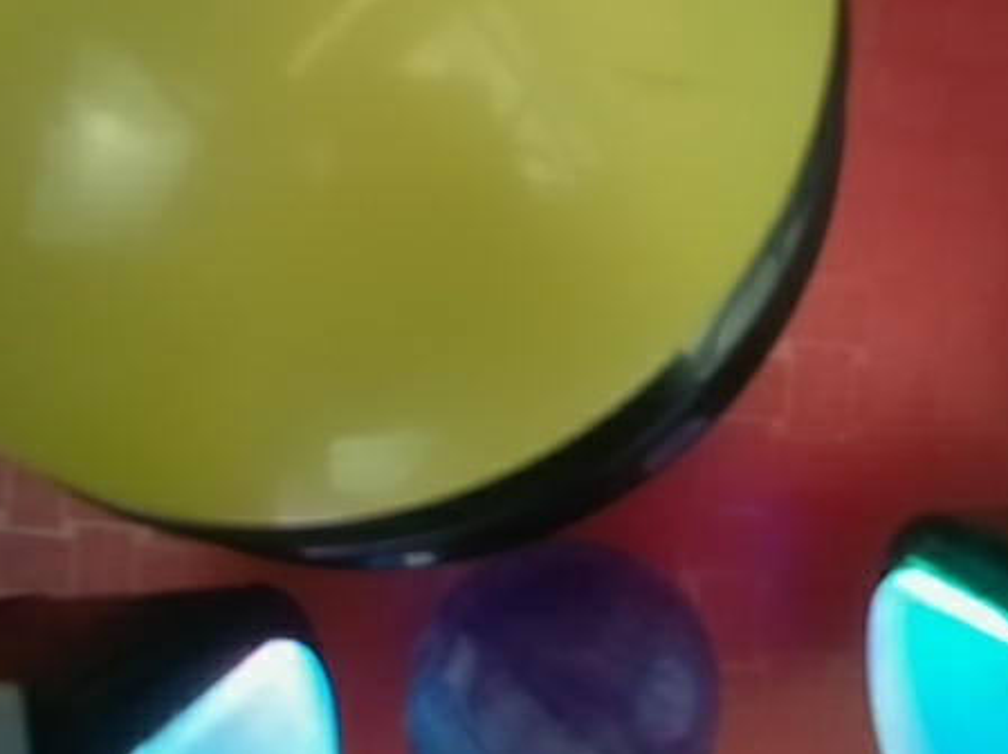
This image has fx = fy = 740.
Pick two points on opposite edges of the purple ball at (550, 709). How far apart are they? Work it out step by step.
Physical size ≈ 2.4 cm
Edges: (405, 709), (717, 709)
Size in pixels = 717 − 405 = 312 px
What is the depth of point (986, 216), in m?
0.080
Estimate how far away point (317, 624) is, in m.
0.074
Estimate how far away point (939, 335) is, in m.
0.079
